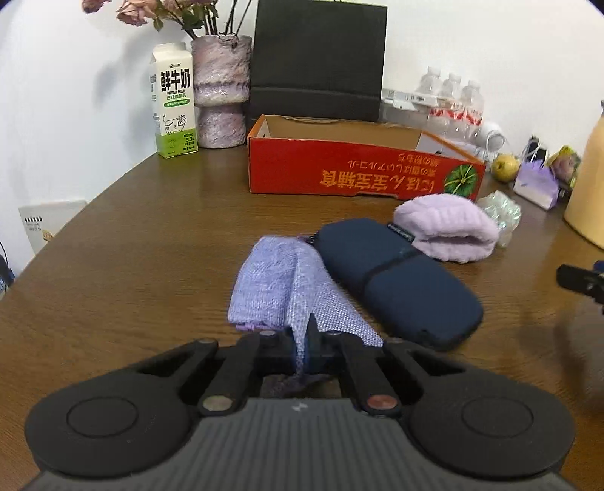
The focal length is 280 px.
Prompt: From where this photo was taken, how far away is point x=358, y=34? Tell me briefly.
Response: Roughly 41.0 cm.

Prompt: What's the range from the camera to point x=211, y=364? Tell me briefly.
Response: Maybe 8.2 cm.

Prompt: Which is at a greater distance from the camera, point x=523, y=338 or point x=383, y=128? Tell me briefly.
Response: Point x=383, y=128 is more distant.

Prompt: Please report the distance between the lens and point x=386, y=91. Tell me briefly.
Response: 50.4 cm.

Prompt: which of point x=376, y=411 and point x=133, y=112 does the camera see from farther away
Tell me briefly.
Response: That's point x=133, y=112.

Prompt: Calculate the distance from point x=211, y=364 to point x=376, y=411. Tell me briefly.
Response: About 5.3 cm, straight-line.

